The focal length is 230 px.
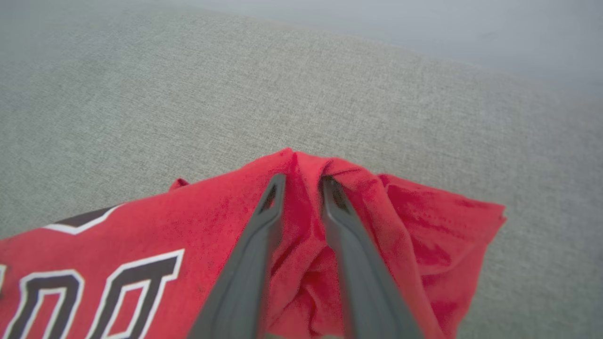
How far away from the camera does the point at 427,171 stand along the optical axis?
14.9 cm

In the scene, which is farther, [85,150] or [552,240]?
[85,150]

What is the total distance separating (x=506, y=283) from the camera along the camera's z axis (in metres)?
0.121

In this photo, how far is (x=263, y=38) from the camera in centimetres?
21.6

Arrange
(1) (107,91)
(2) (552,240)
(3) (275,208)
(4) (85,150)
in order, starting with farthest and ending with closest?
1. (1) (107,91)
2. (4) (85,150)
3. (2) (552,240)
4. (3) (275,208)

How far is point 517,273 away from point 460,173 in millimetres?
64

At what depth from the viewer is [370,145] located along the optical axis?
15.9 cm

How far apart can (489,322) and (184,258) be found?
0.156m

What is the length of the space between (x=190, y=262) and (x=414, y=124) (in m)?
0.162

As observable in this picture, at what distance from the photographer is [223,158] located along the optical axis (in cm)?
16.0

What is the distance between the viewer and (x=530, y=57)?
305 millimetres

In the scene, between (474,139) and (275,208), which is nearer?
(275,208)

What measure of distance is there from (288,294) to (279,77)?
160mm

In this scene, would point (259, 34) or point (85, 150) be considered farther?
point (259, 34)

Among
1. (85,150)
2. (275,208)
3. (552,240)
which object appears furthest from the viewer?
(85,150)

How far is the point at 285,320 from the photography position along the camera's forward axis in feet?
0.325

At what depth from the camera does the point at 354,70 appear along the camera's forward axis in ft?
0.630

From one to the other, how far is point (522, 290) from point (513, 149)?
9.1cm

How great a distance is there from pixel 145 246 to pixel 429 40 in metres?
0.429

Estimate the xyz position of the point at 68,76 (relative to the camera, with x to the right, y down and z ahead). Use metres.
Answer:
(-0.222, -0.086, 0.209)

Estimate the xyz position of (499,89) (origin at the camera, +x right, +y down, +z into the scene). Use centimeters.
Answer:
(16.0, -6.2, 17.9)

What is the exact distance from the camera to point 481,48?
325mm

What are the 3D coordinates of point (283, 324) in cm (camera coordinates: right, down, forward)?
(-0.7, 7.0, 10.0)
